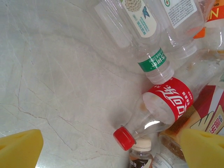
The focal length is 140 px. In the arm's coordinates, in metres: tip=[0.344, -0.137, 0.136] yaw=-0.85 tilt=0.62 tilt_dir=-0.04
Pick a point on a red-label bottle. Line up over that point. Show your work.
Red-label bottle: pixel (168, 101)
Going straight down, the gripper lands at: (75, 107)
Gap right in the picture ~ 0.114 m
Gap up in the picture ~ 0.009 m
Picture right, in the arm's axes = (cos(yaw), sin(yaw)) = (cos(-0.85), sin(-0.85)) = (0.660, -0.751)
Picture up, in the arm's axes = (-sin(yaw), cos(yaw)) = (0.751, 0.660)
Move = gap right * picture right + gap up * picture up = 0.114 * (0.660, -0.751) + 0.009 * (0.751, 0.660) = (0.082, -0.080) m
Target = tip + move = (0.344, -0.137) + (0.082, -0.080) = (0.426, -0.217) m
Distance to move = sqrt(0.082**2 + (-0.080)**2) = 0.115 m
Lined up before moving (within 0.02 m)? 0.115 >= 0.02, so no
